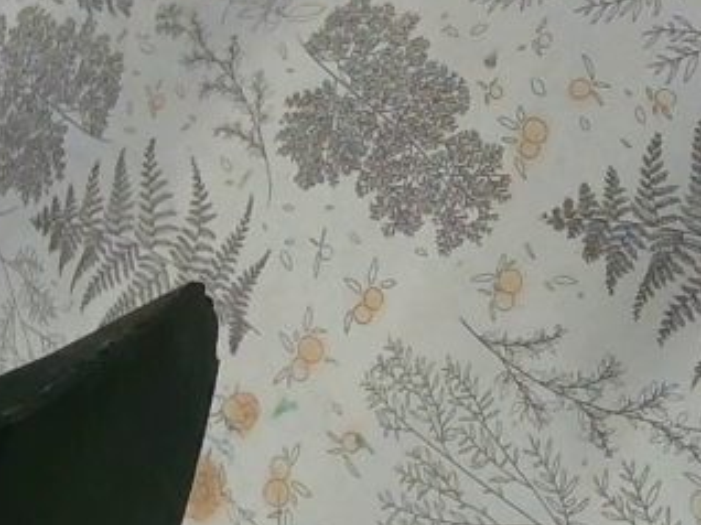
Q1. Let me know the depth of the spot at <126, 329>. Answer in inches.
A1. 5 inches.

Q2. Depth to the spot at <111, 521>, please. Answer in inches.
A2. 4 inches.

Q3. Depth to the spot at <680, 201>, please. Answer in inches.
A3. 12 inches.

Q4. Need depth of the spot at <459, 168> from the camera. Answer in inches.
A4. 14 inches.

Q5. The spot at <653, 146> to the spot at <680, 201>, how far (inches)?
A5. 1 inch.

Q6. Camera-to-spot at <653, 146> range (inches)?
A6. 12 inches.

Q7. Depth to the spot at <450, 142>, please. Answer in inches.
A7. 14 inches.

